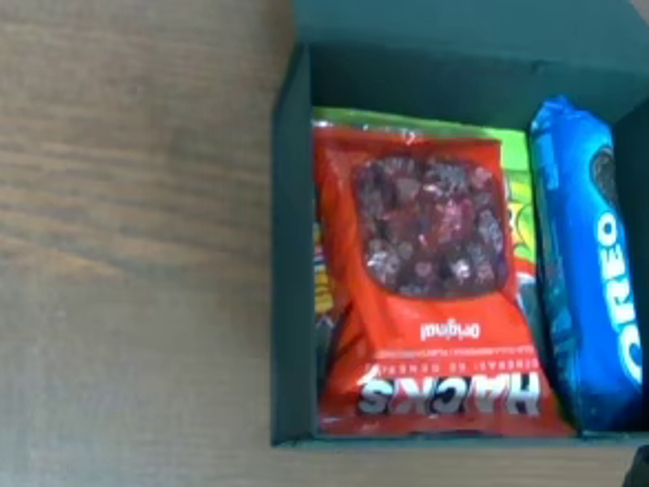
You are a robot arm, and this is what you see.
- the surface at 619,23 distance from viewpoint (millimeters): 388
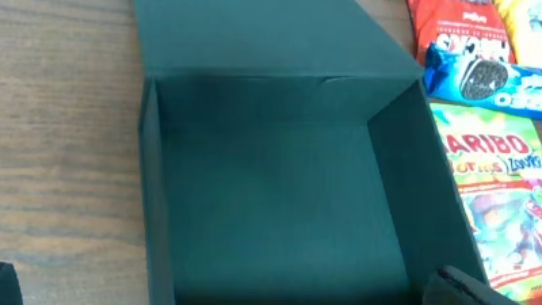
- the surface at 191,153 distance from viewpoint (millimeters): 330
